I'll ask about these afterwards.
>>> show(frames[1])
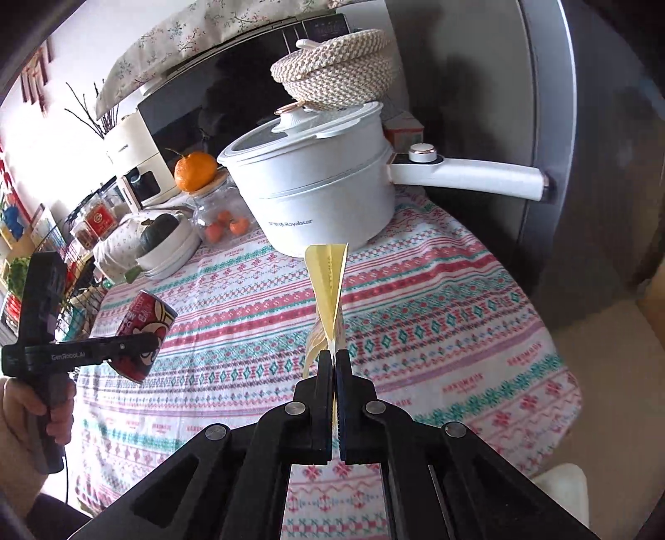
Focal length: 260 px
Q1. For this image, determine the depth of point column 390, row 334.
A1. I'd estimate 26 centimeters.

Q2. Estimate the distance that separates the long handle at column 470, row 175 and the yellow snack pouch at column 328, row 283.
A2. Around 23 centimeters, point to point.

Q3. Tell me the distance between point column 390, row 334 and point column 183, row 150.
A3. Estimated: 52 centimeters.

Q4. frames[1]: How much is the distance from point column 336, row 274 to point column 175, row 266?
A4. Somewhere around 44 centimeters.

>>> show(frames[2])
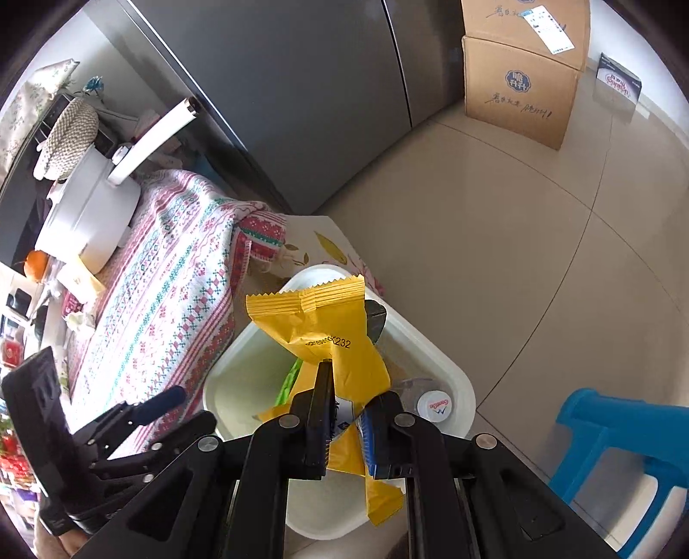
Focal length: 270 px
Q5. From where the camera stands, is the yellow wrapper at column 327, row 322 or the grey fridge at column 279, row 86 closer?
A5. The yellow wrapper.

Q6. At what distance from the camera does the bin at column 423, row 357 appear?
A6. I'd estimate 23 centimeters.

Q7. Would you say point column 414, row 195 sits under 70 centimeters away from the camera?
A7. yes

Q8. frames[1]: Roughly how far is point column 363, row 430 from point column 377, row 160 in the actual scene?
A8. Around 29 centimeters, point to point.

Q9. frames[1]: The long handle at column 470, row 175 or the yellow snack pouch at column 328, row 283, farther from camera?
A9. The long handle.

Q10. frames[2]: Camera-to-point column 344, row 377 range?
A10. It's about 9 centimeters away.

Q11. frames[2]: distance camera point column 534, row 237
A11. The depth is 46 centimeters.

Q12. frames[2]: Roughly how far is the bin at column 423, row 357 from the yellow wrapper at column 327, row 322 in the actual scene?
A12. approx 16 centimeters

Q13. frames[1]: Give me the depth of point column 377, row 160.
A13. About 27 centimeters from the camera.

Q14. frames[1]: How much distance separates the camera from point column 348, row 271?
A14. Estimated at 33 centimeters.

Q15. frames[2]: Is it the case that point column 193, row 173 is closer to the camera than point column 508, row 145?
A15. yes

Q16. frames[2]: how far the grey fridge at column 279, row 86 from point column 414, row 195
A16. Roughly 39 centimeters in a straight line.

